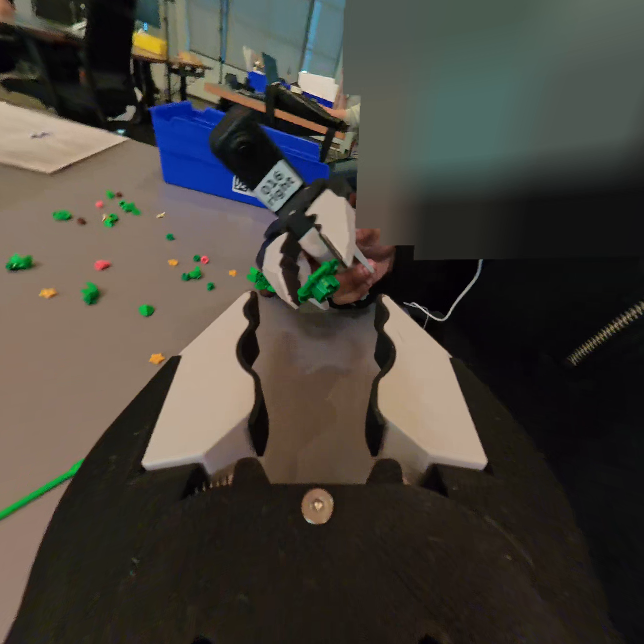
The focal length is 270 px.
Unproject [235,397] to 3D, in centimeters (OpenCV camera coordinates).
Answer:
(-2.4, 2.1, 7.6)

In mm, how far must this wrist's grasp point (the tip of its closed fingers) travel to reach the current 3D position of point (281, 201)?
158

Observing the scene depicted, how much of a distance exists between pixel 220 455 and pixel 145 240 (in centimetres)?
35.0

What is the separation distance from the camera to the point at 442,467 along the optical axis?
0.200 feet

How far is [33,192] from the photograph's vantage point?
0.334 meters

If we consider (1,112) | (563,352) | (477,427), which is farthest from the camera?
(1,112)

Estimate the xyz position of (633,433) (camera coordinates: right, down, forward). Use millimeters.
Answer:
(154, 55, 134)

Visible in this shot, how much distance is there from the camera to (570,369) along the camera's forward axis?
0.167 metres

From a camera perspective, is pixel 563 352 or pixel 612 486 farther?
pixel 563 352

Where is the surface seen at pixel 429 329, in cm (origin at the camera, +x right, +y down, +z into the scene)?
(13.6, 1.0, 34.2)

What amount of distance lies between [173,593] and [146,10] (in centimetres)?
656.5

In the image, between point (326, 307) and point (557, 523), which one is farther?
point (326, 307)

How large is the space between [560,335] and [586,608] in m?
0.181

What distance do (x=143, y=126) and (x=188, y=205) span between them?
7.694ft

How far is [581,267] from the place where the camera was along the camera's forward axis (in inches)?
6.86

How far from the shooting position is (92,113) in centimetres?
161.9

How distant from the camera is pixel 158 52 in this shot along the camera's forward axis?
9.852 ft

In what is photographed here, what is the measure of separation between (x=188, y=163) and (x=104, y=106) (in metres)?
1.944

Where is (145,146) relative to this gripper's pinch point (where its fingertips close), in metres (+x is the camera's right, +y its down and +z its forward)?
(-0.379, -0.361, 0.427)

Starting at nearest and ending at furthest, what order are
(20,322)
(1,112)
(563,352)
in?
(563,352) < (20,322) < (1,112)

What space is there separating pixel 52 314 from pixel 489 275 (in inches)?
14.77

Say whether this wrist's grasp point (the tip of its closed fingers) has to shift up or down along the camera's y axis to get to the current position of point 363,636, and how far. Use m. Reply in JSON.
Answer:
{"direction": "down", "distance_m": 0.057}

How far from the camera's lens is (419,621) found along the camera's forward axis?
38mm

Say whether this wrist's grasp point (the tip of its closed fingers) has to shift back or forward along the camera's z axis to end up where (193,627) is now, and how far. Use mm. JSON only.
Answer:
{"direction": "back", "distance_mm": 115}

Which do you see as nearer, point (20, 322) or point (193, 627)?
point (193, 627)

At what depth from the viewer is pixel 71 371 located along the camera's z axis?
0.617 ft

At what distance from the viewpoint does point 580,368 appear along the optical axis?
0.162 metres
